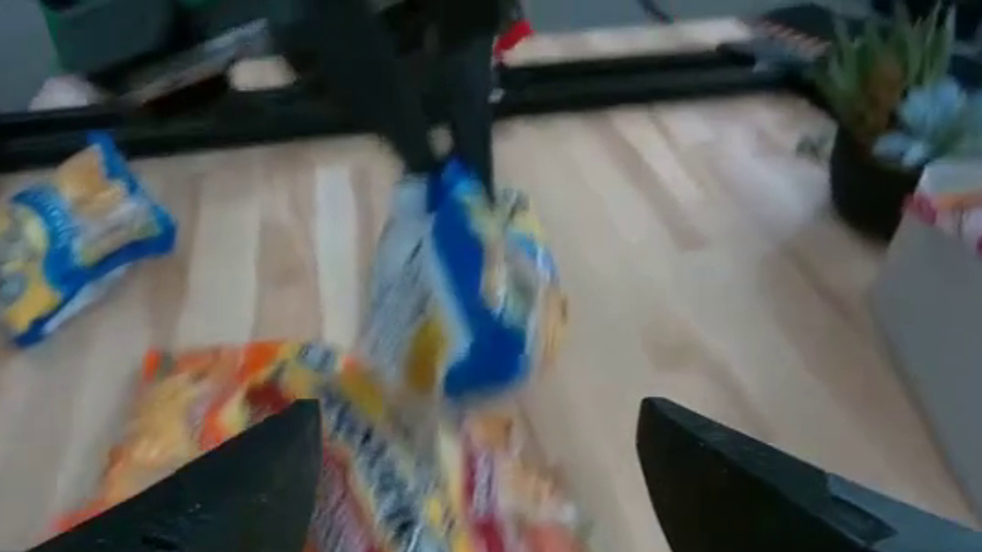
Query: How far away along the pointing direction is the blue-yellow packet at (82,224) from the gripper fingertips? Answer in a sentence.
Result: Looking down the gripper's axis, the fingertips are behind the blue-yellow packet at (82,224) by 27.6 centimetres.
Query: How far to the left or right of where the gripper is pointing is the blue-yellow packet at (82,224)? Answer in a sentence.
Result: Relative to the jaws, the side-to-side position of the blue-yellow packet at (82,224) is 23.3 centimetres left.
